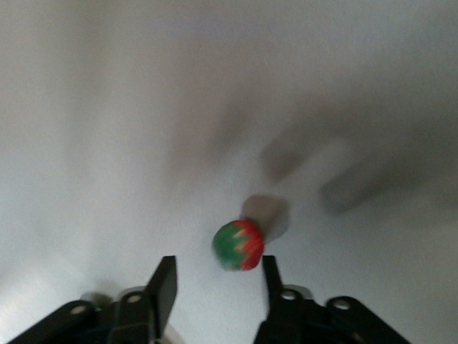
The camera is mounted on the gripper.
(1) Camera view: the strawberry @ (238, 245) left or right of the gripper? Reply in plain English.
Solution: It's right for the strawberry @ (238, 245).
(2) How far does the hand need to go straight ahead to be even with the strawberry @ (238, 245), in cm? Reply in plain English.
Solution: 1.4 cm forward.
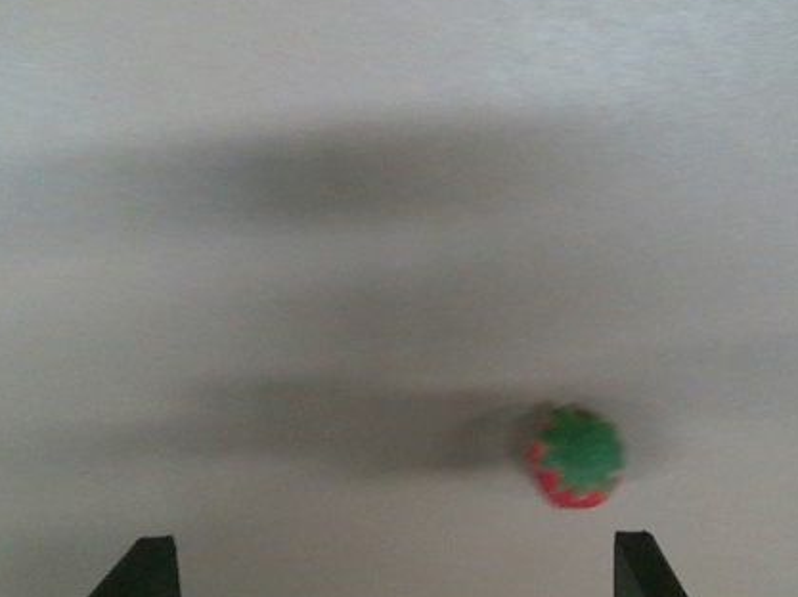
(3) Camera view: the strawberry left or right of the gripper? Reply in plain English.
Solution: It's right for the strawberry.
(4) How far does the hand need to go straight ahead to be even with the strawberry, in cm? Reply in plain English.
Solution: 8.8 cm forward.
